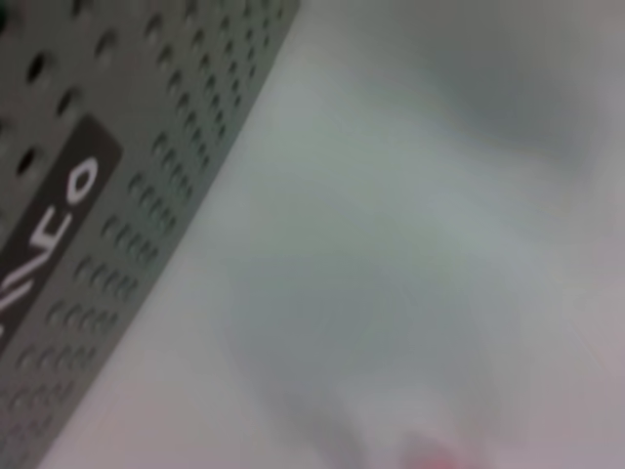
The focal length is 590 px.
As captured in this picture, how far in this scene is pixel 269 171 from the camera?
0.210 metres

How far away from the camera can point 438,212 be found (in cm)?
21.1

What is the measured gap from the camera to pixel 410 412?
0.199 meters

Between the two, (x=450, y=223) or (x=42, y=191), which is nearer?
(x=42, y=191)

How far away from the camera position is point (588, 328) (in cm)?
20.7

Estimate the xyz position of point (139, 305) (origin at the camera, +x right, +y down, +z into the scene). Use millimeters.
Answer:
(-51, 20, 182)

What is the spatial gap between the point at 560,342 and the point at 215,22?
6.08 inches

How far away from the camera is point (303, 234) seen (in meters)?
0.207

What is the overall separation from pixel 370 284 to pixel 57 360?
105 mm

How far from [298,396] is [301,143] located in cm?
8.8

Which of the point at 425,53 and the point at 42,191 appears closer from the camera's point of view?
the point at 42,191

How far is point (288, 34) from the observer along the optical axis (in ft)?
0.713

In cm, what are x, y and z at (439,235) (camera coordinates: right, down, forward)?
(4.7, -0.1, 21.0)

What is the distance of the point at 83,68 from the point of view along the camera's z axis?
8.7cm

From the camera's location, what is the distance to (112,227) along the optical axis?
0.127 metres

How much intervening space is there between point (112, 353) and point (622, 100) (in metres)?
0.202

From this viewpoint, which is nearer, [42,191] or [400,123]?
[42,191]

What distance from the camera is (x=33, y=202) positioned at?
92 millimetres

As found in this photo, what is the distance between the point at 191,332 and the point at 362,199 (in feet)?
0.245

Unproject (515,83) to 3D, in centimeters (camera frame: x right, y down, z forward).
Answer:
(7.7, -5.7, 22.0)

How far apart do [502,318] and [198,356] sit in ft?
0.342
